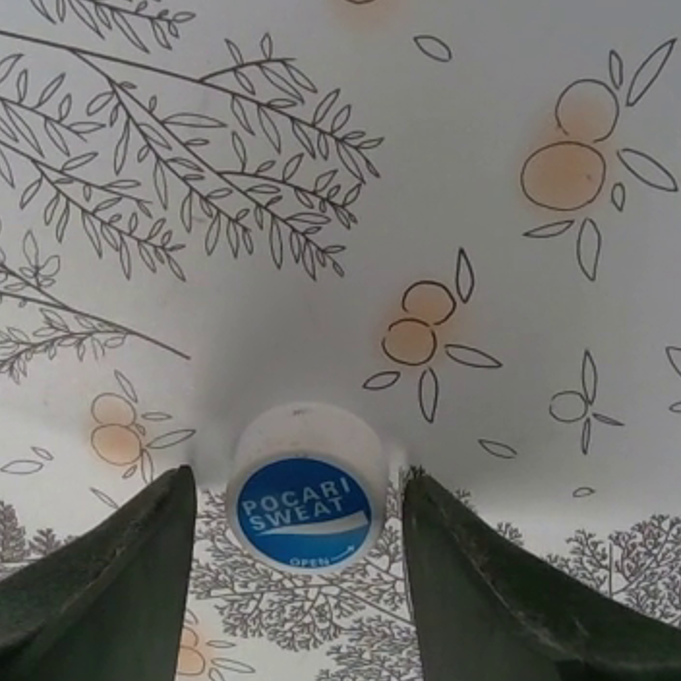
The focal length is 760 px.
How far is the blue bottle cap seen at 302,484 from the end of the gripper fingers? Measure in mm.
16 mm

